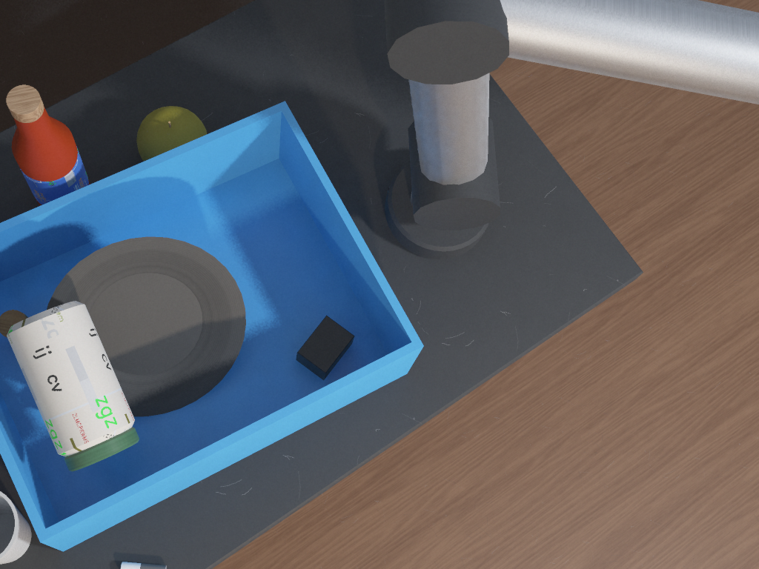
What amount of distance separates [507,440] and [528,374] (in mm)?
142

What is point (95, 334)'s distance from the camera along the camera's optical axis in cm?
97.2

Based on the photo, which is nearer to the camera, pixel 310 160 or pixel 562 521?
pixel 310 160

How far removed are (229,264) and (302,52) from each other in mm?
285

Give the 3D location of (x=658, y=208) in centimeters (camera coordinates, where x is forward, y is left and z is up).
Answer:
(223.9, -60.1, 16.4)

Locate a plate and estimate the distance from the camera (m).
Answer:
[160, 318], 1.061 m

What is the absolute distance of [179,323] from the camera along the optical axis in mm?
1070

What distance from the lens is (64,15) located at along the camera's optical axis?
142.2cm

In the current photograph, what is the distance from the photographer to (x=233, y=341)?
3.567ft

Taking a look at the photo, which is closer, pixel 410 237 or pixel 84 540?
pixel 84 540

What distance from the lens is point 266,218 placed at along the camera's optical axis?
1178mm

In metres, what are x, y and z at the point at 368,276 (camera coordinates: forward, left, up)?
(1.070, 0.011, 0.008)

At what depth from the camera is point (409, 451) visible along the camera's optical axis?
2012 mm

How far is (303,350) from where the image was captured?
110.0cm

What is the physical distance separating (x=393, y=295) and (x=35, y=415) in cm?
39.4

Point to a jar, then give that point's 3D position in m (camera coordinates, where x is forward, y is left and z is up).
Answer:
(73,384), at (0.940, 0.277, -0.091)

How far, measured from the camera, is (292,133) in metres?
1.094

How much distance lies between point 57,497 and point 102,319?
0.189m

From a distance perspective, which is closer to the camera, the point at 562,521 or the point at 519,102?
the point at 562,521
